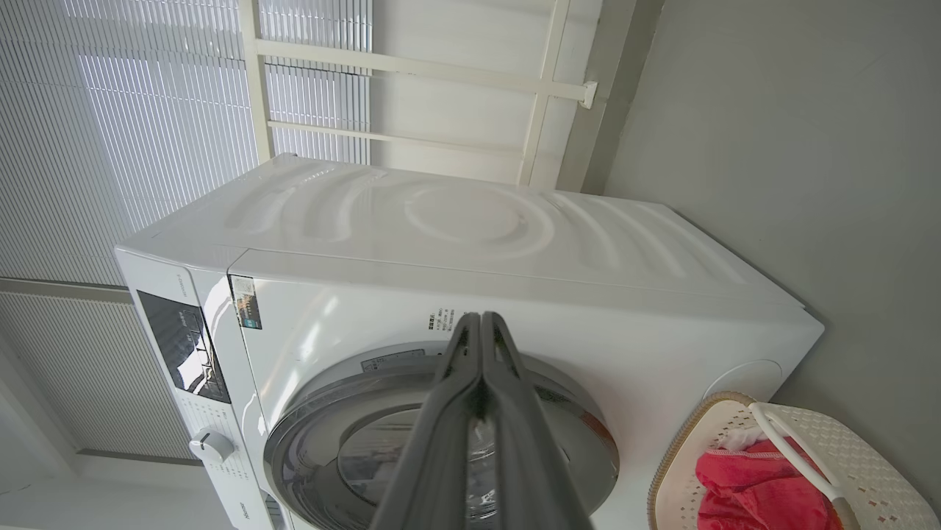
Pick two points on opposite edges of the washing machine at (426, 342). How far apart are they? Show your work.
Actual size: about 77.9 cm
Endpoints: (151, 342), (814, 342)
Size in pixels = 814 - 151 = 663 px
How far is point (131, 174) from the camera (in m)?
1.189
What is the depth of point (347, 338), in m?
0.400
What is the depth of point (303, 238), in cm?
42.9
